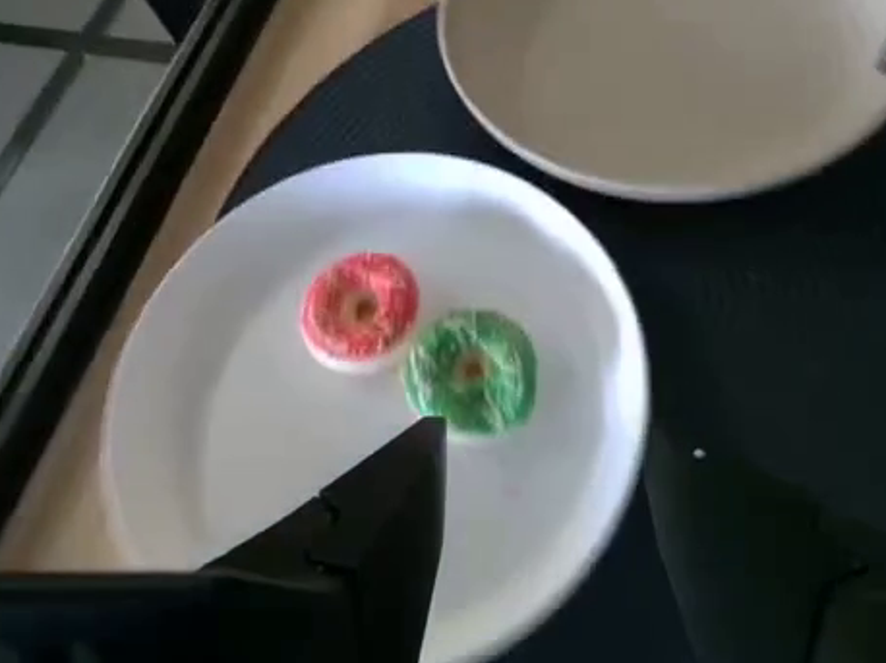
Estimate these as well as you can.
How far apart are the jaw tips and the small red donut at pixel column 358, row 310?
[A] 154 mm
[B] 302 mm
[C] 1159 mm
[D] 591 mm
A
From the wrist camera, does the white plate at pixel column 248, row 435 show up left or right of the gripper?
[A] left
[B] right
A
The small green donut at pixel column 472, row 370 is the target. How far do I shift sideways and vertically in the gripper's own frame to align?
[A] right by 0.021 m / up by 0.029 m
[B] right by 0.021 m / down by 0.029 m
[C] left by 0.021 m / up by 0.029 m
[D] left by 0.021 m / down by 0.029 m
D
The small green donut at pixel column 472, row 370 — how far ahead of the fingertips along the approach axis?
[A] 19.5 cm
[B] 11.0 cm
B
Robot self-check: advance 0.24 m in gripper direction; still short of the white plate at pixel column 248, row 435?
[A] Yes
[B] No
B
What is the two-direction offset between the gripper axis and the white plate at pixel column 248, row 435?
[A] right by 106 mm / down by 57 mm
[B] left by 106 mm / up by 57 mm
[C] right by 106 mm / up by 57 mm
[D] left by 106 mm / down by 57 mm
D
